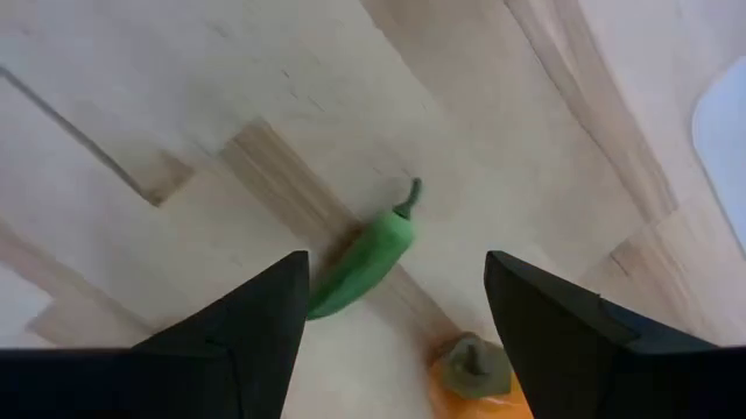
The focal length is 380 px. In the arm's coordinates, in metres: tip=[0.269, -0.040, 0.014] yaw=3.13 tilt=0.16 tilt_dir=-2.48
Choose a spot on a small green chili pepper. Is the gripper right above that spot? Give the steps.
Small green chili pepper: pixel (372, 262)
Spot straight below the gripper: (399, 255)
Error right in the image ≈ -0.008 m
Error up in the image ≈ -0.002 m
Image right, in the arm's axes = (cos(yaw), sin(yaw)) = (cos(3.13), sin(3.13)) = (-1.000, 0.012)
Image up, in the arm's axes = (-sin(yaw), cos(yaw)) = (-0.012, -1.000)
Move = error right × image right + error up × image up = -0.008 × (-1.000, 0.012) + (-0.002) × (-0.012, -1.000) = (0.008, 0.002) m
Goal = tip + move = (0.269, -0.040) + (0.008, 0.002) = (0.277, -0.038) m
Distance to move = √(0.008² + 0.002²) = 0.008 m
Lined up (within 0.02 m)? 0.008 < 0.02, so yes
